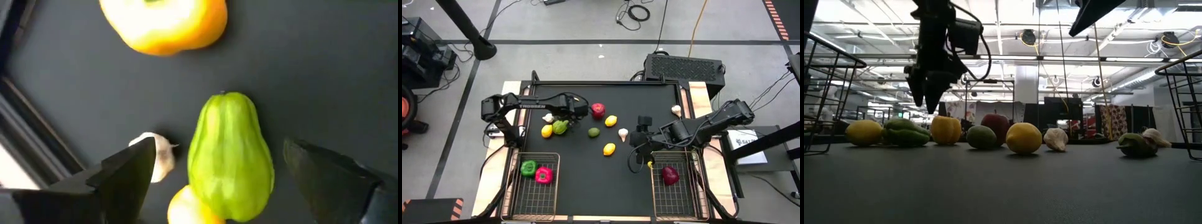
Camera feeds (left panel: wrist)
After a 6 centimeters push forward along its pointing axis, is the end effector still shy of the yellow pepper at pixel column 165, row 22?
no
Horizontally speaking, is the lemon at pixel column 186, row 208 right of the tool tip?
no
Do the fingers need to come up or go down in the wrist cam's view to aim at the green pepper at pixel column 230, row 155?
down
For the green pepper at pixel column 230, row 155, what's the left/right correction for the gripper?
1 centimeter to the right
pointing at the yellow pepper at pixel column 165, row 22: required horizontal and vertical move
3 centimeters to the left, 6 centimeters up
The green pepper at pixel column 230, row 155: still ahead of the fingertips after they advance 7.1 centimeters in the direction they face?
no
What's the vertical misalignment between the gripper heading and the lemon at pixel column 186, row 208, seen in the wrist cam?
9 centimeters down
